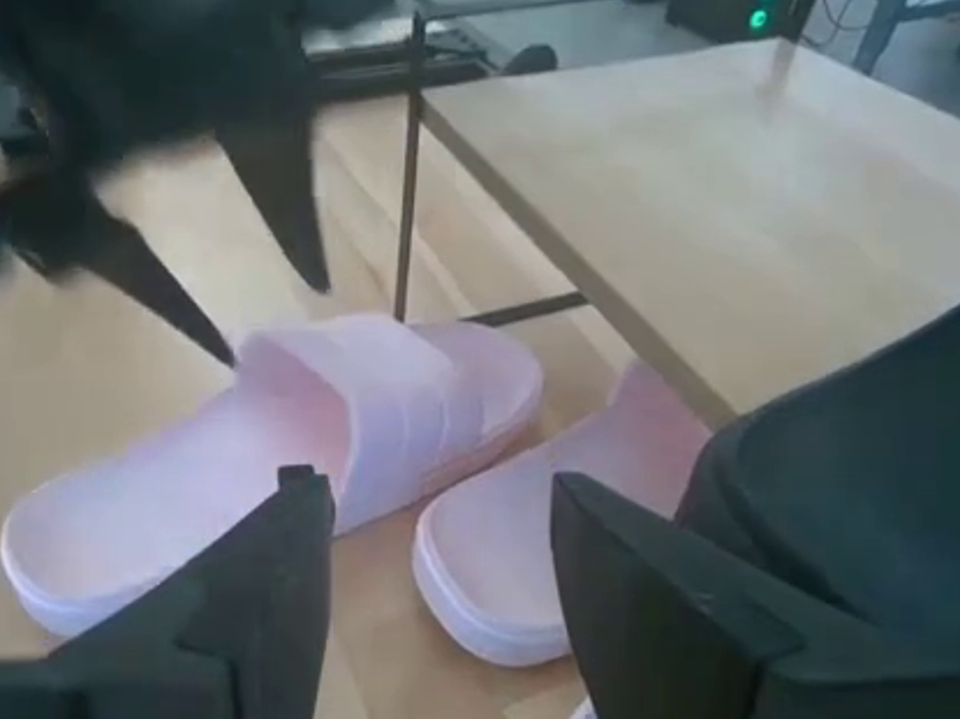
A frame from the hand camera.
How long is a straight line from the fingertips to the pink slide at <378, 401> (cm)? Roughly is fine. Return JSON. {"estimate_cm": 21}
